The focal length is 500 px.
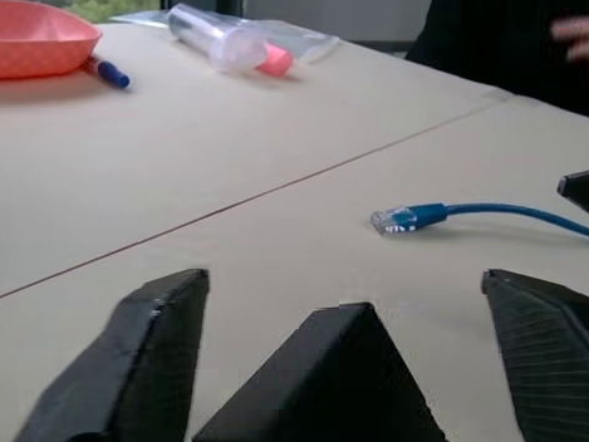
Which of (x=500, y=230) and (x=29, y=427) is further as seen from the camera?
(x=500, y=230)

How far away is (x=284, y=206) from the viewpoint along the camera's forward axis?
244 millimetres

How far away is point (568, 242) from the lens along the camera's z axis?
25.5cm

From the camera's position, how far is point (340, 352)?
10.0cm

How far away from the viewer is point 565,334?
2.82 inches

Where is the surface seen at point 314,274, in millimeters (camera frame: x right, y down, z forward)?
(8, 22, 198)

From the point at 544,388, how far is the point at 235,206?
0.179 m

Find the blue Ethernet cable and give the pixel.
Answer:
[432,215]

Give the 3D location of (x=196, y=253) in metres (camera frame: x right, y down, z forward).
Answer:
(-0.039, 0.013, 0.199)

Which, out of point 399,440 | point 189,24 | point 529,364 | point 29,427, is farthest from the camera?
point 189,24

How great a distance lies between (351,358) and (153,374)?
45 mm

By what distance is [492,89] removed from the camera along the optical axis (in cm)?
64.3

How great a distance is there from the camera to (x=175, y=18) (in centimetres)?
51.4

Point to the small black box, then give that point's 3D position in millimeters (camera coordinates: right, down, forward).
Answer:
[335,436], at (8, 41, 92)

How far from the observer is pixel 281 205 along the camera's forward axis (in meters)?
0.245

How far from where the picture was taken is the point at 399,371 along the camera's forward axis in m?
0.112

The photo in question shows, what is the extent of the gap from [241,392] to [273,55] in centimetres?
42.1

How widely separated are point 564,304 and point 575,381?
13mm
